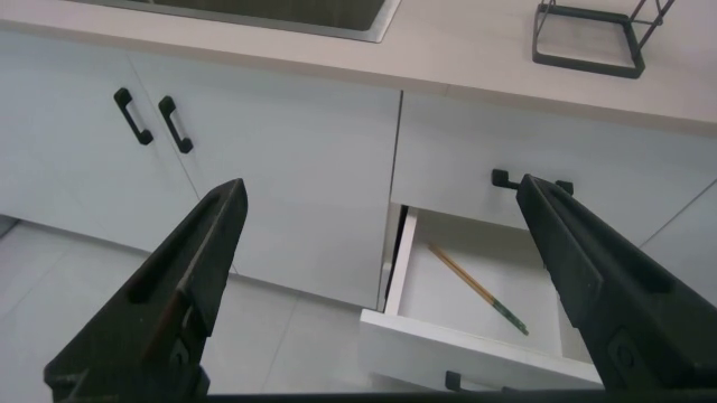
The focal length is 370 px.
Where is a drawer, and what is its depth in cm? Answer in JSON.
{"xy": [639, 171], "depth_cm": 40.3}
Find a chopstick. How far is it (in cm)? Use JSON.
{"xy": [462, 273], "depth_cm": 67.2}
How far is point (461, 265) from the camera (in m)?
0.690
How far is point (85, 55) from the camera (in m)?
0.477
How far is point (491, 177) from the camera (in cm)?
45.8
